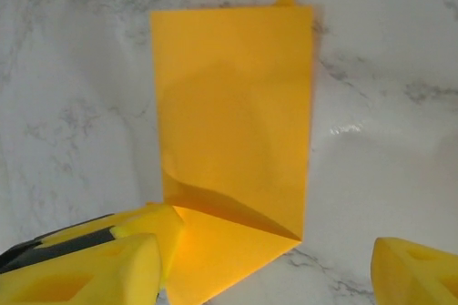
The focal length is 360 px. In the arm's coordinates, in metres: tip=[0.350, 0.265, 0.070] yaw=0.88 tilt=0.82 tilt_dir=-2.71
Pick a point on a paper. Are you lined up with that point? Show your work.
Paper: pixel (233, 66)
Going straight down, the gripper lands at: (371, 201)
Error right in the image ≈ -0.066 m
Error up in the image ≈ 0.050 m
Image right, in the arm's axes = (cos(yaw), sin(yaw)) = (cos(0.88), sin(0.88)) = (0.637, 0.771)
Image up, in the arm's axes = (-sin(yaw), cos(yaw)) = (-0.771, 0.637)
Move = error right · image right + error up · image up = -0.066 · (0.637, 0.771) + 0.050 · (-0.771, 0.637) = (-0.081, -0.019) m
Target = tip + move = (0.350, 0.265) + (-0.081, -0.019) = (0.269, 0.246) m
Length of the move = √((-0.081)² + (-0.019)²) = 0.083 m
Lined up (within 0.02 m)? 0.083 ≥ 0.02, so no
